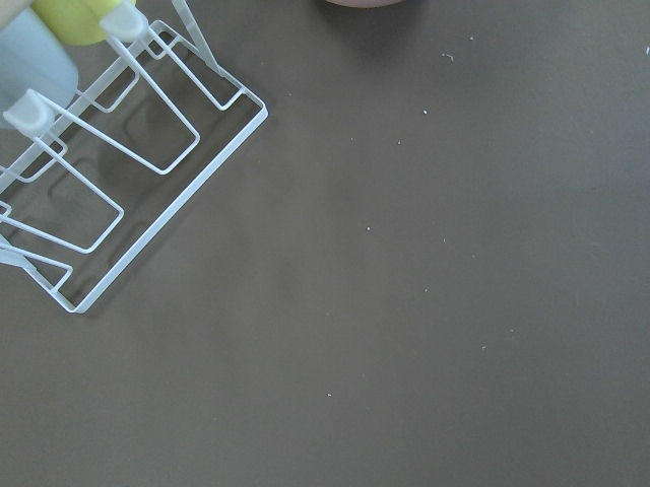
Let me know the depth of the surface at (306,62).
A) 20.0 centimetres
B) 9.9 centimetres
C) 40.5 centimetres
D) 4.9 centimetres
C
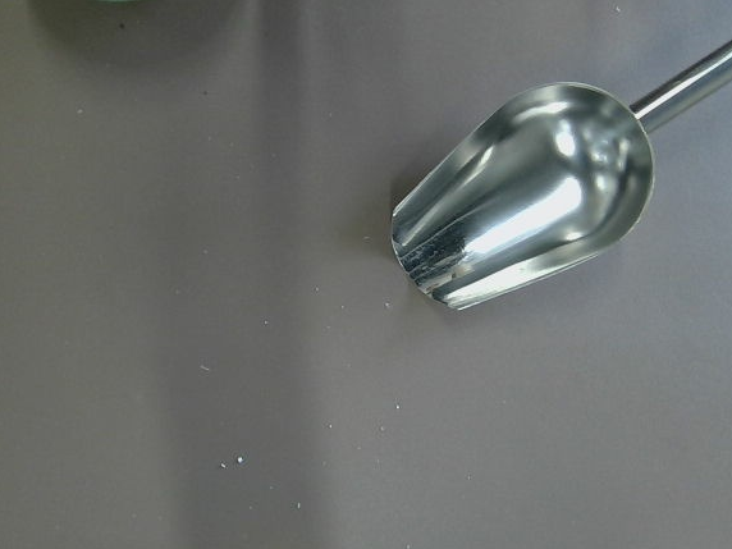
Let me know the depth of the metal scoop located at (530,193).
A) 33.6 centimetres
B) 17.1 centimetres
A
